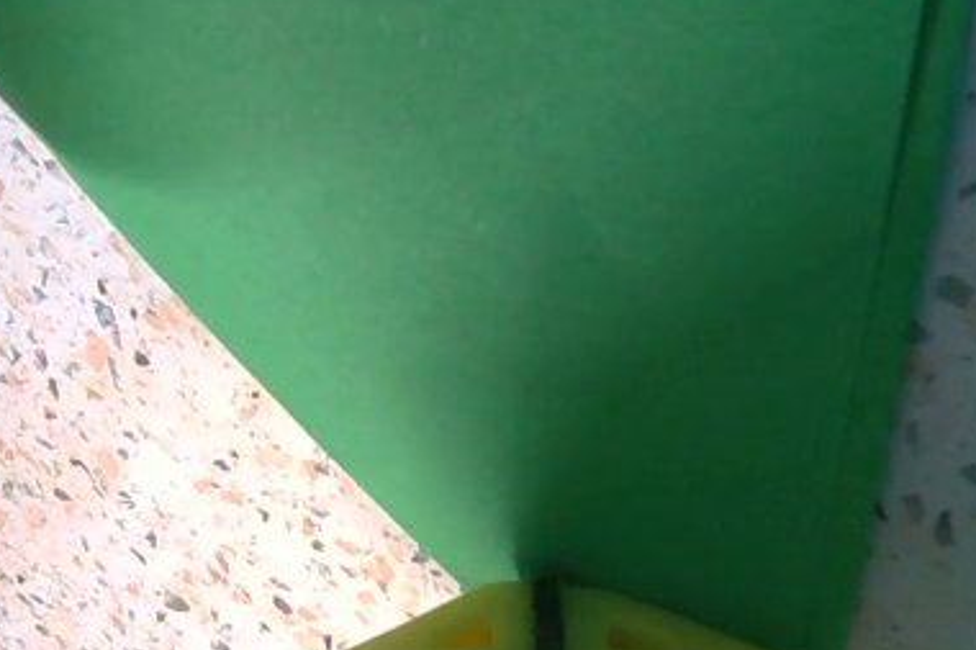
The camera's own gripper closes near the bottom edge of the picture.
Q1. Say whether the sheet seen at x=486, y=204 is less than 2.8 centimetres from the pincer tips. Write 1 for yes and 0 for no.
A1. 0

